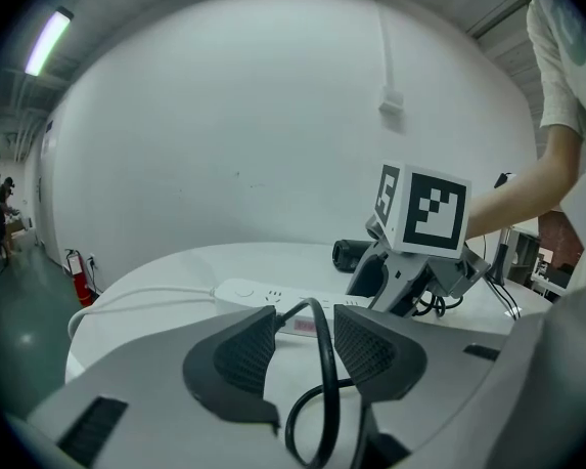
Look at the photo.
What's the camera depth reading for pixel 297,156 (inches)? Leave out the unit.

19.3

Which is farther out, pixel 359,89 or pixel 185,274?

pixel 359,89

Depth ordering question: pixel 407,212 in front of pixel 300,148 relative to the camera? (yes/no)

yes

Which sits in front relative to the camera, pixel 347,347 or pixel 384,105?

pixel 347,347

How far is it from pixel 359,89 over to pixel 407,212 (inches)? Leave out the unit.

25.2

